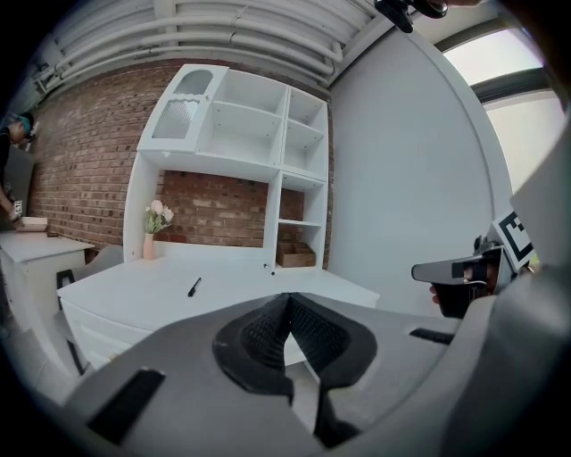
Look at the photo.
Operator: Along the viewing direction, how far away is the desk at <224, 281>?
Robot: Close to 45.0 centimeters.
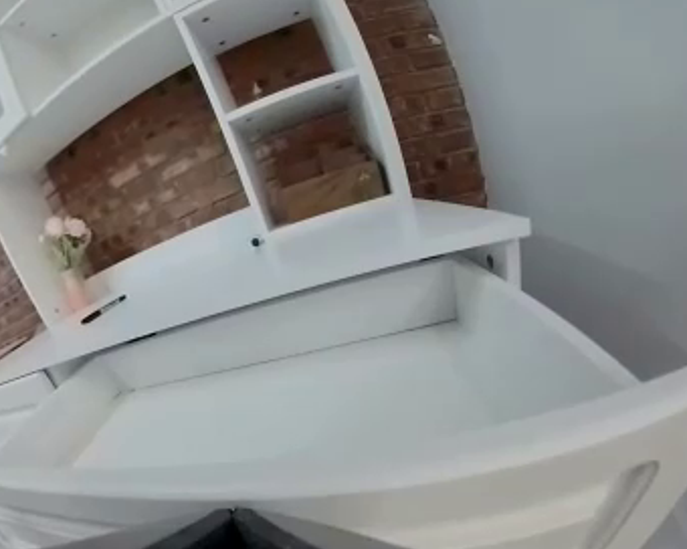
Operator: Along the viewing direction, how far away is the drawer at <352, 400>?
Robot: Close to 29.2 centimeters.
